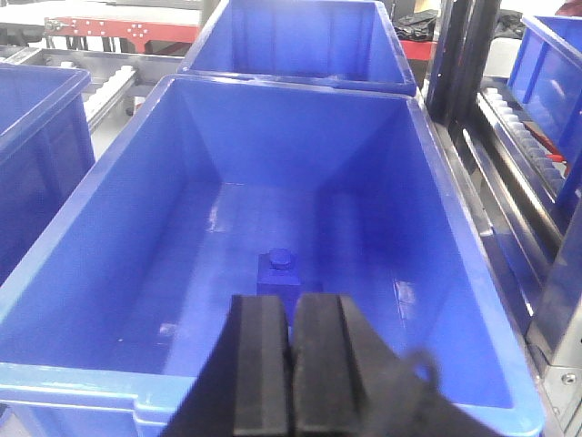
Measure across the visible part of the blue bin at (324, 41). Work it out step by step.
Actual size ≈ 35.6 cm
Endpoints: (203, 29), (401, 49)
Size in the image = √((401 − 203)² + (49 − 29)²) = 199 px
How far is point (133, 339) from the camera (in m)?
0.48
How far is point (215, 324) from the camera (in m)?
0.50
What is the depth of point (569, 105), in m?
0.84
